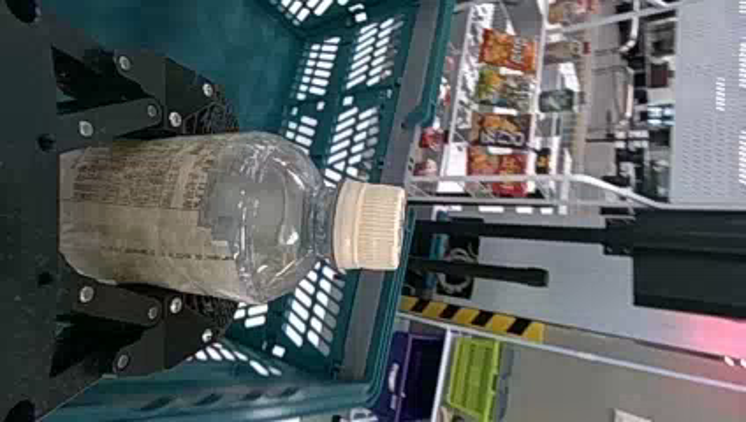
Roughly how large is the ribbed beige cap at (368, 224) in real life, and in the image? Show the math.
True span ~ 3.1 cm
Opposite edges: (365, 268), (372, 186)
Apparent span = sqrt((372 - 365)**2 + (268 - 186)**2) = 82 px
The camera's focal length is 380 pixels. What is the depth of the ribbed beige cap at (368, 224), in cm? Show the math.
Depth = focal length * true span / apparent span = 380 * 3.1 / 82 = 14.4 cm
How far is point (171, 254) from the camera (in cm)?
13.3
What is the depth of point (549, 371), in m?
1.749
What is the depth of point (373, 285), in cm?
34.6
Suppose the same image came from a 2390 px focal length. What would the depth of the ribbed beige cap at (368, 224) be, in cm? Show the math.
Depth = focal length * true span / apparent span = 2390 * 3.1 / 82 = 90.4 cm
